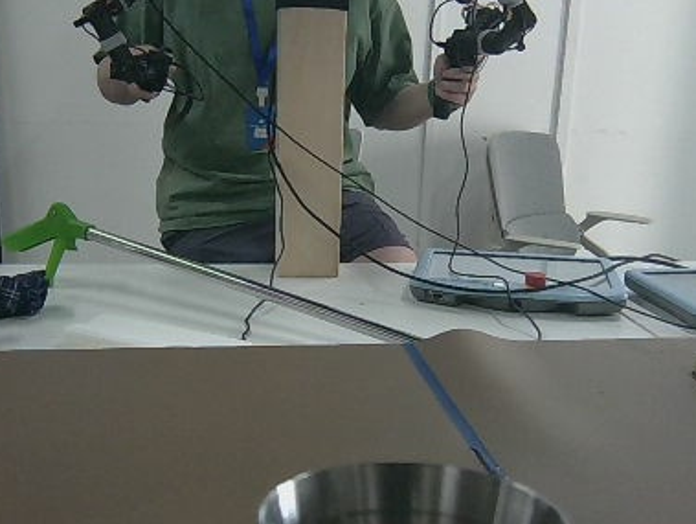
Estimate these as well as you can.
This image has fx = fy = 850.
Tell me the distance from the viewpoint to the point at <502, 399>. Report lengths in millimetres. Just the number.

604

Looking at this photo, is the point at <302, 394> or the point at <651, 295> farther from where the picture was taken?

point at <651, 295>

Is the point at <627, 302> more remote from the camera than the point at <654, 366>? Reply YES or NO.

YES

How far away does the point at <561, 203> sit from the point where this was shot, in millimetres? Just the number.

2625

